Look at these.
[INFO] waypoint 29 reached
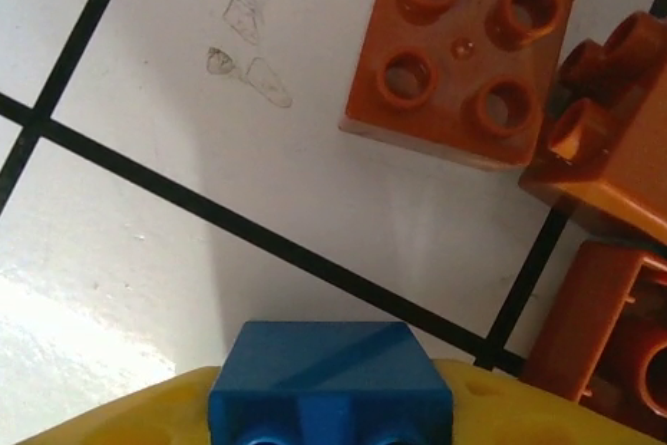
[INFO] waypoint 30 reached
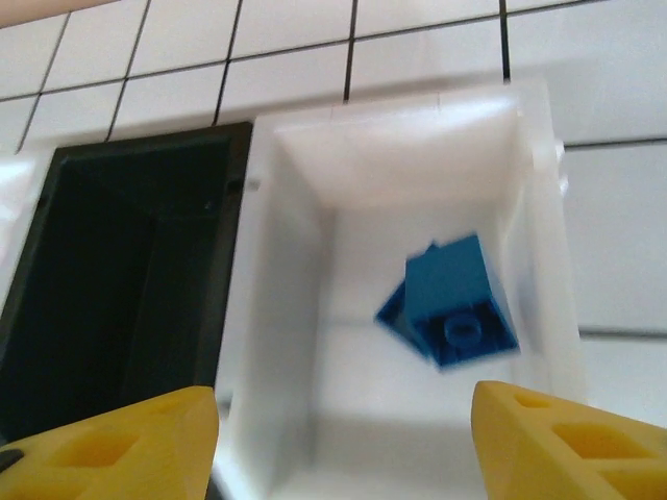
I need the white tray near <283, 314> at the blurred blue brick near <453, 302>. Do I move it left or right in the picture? right
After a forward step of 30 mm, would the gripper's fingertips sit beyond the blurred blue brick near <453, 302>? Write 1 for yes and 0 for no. 0
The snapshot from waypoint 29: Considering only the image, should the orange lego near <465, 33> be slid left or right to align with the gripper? left
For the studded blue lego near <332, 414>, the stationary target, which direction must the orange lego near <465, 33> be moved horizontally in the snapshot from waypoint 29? left
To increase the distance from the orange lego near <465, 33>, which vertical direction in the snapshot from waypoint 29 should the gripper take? down
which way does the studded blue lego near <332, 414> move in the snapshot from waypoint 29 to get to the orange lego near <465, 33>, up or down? up
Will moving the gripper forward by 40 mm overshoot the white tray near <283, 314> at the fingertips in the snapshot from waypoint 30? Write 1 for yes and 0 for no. 0
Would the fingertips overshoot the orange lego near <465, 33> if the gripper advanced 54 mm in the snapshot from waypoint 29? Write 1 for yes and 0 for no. 1
